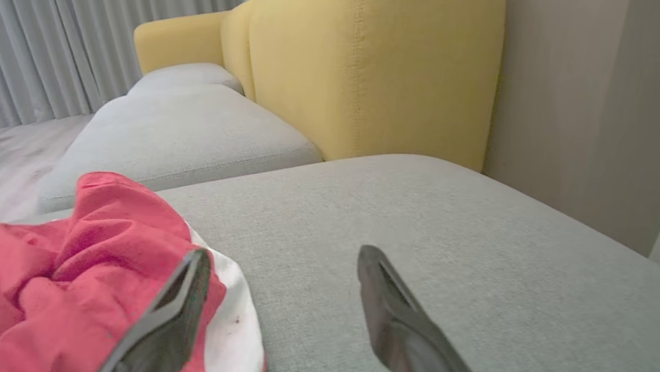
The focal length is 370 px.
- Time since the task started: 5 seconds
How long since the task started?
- 5 seconds
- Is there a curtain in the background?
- Yes, a curtain hangs in the background.
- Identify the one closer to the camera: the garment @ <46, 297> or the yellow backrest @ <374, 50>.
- Looks like the garment.
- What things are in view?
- Sofa, red and white cloth, curtain, floor, wall, gripper fingers
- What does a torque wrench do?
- It tightens a fastener to a chosen torque.
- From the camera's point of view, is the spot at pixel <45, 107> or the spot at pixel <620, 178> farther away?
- The spot at pixel <45, 107> is deeper.
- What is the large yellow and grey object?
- A sofa
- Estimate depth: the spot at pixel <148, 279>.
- I'd estimate 22 cm.
